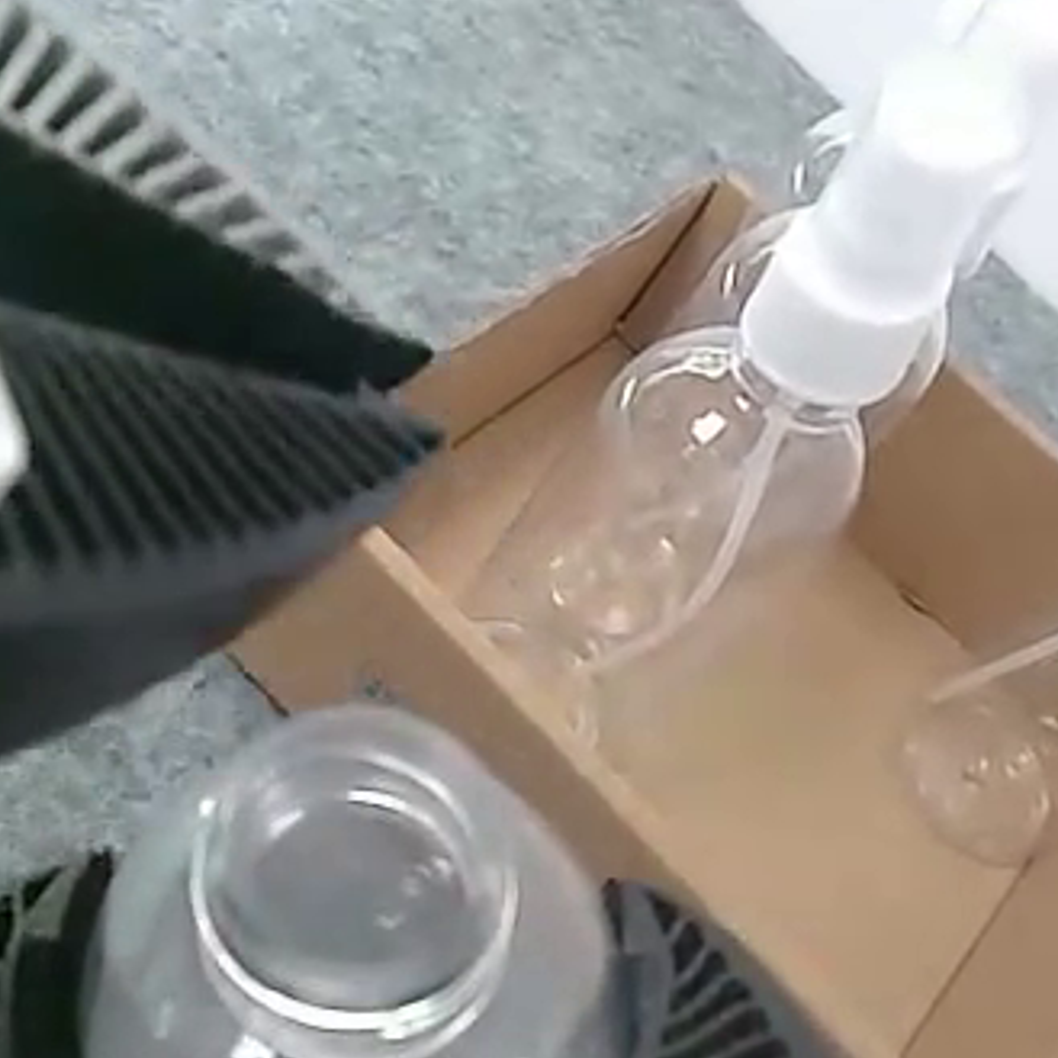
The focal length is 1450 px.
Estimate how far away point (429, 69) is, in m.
0.462
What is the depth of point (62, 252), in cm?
12.4
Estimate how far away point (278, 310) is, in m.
0.137
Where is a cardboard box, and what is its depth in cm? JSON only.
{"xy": [963, 982], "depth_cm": 31.5}
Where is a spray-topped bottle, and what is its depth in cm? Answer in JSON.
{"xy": [715, 474], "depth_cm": 24.4}
